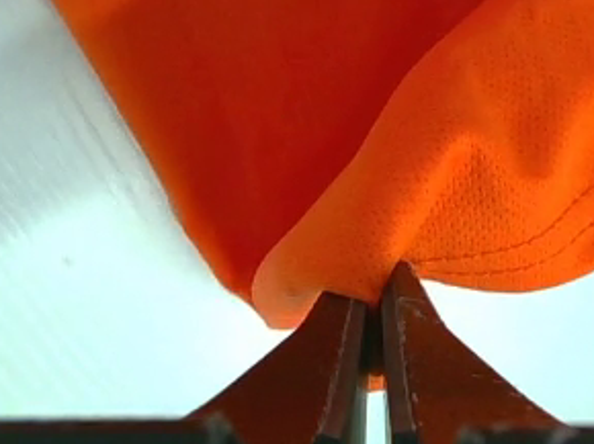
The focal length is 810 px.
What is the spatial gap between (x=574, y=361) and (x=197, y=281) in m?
0.191

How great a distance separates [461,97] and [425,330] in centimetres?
5.3

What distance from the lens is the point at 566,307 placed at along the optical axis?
0.335 meters

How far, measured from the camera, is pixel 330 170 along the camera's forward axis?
233mm

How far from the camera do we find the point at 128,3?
0.202 metres

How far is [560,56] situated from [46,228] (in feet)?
0.481

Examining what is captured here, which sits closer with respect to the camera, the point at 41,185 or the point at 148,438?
the point at 148,438

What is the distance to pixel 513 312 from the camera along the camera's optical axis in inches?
12.68

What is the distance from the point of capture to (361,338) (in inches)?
4.28

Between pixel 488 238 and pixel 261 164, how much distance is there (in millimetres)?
96

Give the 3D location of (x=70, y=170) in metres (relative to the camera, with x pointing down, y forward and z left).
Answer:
(-0.014, 0.223, 0.060)

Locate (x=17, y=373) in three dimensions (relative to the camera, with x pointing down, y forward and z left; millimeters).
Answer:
(44, 246, 81)

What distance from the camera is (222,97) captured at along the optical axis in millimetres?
220

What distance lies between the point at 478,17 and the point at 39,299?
0.491 ft

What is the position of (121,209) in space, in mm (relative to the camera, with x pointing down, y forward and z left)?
(-4, 234, 49)

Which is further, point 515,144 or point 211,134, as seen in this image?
point 211,134

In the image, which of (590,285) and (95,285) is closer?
(95,285)

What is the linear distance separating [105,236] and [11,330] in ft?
0.123

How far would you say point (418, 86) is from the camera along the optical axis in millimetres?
146

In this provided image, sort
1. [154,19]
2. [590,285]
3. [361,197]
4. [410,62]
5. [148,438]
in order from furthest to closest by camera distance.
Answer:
[590,285]
[410,62]
[154,19]
[361,197]
[148,438]

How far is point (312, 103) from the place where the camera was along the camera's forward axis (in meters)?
0.226

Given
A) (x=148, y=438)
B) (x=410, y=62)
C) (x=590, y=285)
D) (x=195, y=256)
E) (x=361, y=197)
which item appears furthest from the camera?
(x=590, y=285)

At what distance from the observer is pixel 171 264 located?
24.8 cm
